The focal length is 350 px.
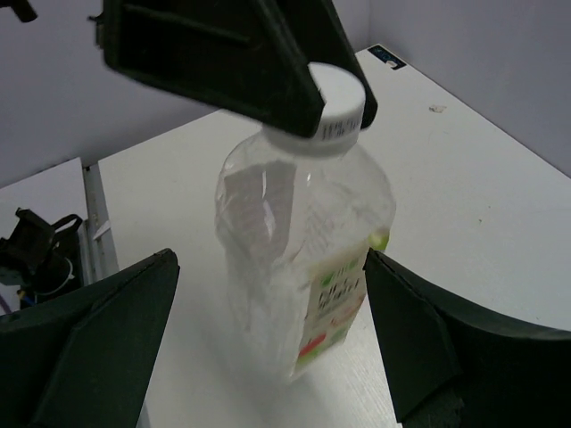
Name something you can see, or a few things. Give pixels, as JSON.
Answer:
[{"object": "clear bottle", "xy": [303, 259]}]

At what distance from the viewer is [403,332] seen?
0.336ft

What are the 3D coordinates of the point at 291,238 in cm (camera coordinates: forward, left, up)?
(16.7, -0.3, -0.9)

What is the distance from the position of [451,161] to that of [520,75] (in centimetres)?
16.3

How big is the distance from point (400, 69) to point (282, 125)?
753 mm

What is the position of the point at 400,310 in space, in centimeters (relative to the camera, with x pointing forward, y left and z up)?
(10.5, -3.5, -2.8)

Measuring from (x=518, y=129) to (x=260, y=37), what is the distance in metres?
0.630

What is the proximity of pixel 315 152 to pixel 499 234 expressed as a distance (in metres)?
0.476

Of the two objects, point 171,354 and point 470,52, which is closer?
point 171,354

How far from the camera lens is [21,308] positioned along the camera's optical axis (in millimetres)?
535

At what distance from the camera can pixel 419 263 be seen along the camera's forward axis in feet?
1.627

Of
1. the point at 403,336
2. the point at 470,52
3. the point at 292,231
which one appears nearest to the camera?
the point at 403,336

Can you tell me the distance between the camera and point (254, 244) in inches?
6.90

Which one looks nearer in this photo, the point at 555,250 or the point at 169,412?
the point at 169,412

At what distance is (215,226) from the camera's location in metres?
0.587

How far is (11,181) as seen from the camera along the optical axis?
0.725 m

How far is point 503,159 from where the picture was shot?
1.902 feet

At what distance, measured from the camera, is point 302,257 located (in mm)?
170
